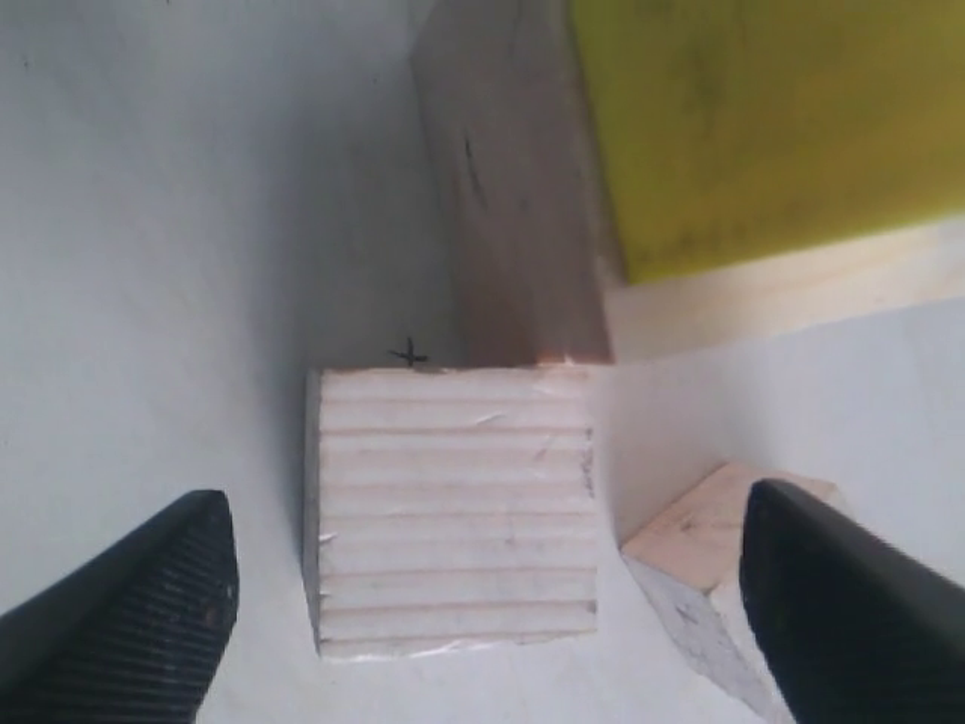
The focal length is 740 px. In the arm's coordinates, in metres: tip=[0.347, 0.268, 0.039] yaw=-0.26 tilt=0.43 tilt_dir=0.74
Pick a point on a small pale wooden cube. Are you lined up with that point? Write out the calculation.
Small pale wooden cube: pixel (682, 558)
Spot straight below the gripper: (472, 522)
Offset right in the picture ≈ 0.025 m
Offset up in the picture ≈ 0.000 m
Picture right, in the arm's axes = (cos(yaw), sin(yaw)) = (cos(-0.26), sin(-0.26)) = (0.966, -0.257)
Picture up, in the arm's axes = (-sin(yaw), cos(yaw)) = (0.257, 0.966)
Move = offset right · picture right + offset up · picture up = 0.025 · (0.966, -0.257) + 0.000 · (0.257, 0.966) = (0.024, -0.006) m
New position = tip + move = (0.347, 0.268) + (0.024, -0.006) = (0.371, 0.262) m
Distance to move = √(0.024² + (-0.006)²) = 0.025 m
Lined up (within 0.02 m)? 0.025 ≥ 0.02, so no
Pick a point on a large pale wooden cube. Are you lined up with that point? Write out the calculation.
Large pale wooden cube: pixel (450, 513)
Spot straight below the gripper: (472, 522)
Offset right in the picture ≈ -0.004 m
Offset up in the picture ≈ 0.002 m
Picture right, in the arm's axes = (cos(yaw), sin(yaw)) = (cos(-0.26), sin(-0.26)) = (0.966, -0.257)
Picture up, in the arm's axes = (-sin(yaw), cos(yaw)) = (0.257, 0.966)
Move = offset right · picture right + offset up · picture up = -0.004 · (0.966, -0.257) + 0.002 · (0.257, 0.966) = (-0.003, 0.003) m
New position = tip + move = (0.347, 0.268) + (-0.003, 0.003) = (0.344, 0.271) m
Distance to move = √((-0.003)² + 0.003²) = 0.004 m
Lined up (within 0.02 m)? 0.004 < 0.02, so yes
